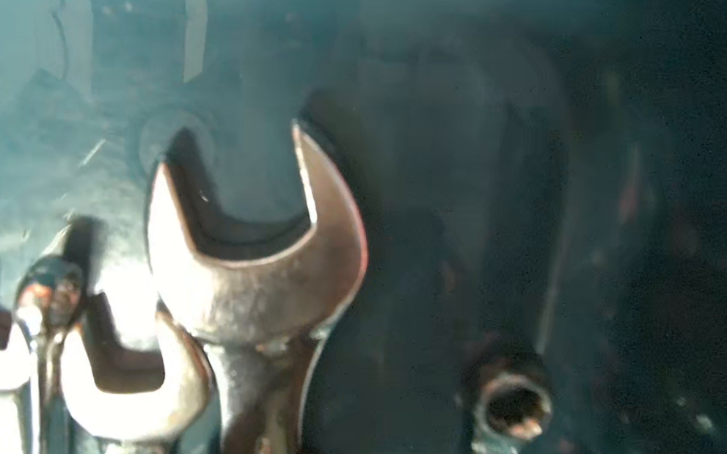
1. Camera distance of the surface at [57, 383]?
That's 8.0 centimetres.
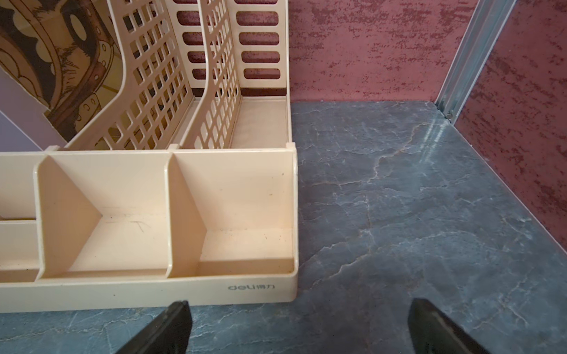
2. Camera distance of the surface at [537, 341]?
That's 15.6 centimetres.
